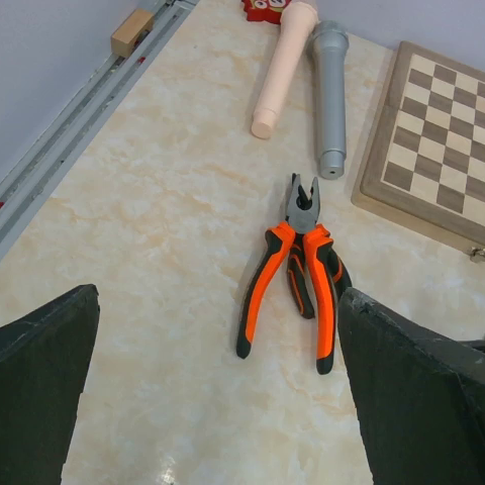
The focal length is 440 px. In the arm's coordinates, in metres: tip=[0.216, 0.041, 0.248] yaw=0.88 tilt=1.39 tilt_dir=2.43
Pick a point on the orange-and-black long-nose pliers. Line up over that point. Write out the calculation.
Orange-and-black long-nose pliers: pixel (297, 237)
Spot straight below the gripper: (168, 410)
Error right in the image: about 0.111 m
Error up in the image: about 0.154 m
Image right, in the arm's axes = (cos(yaw), sin(yaw)) = (cos(0.88), sin(0.88)) = (0.637, 0.771)
Image up, in the arm's axes = (-sin(yaw), cos(yaw)) = (-0.771, 0.637)
Move = error right * image right + error up * image up = 0.111 * (0.637, 0.771) + 0.154 * (-0.771, 0.637) = (-0.048, 0.184) m
Goal = tip + move = (0.216, 0.041) + (-0.048, 0.184) = (0.168, 0.225) m
Length of the move = sqrt((-0.048)^2 + 0.184^2) = 0.190 m
Lined up before the move (within 0.02 m)? 0.190 >= 0.02, so no
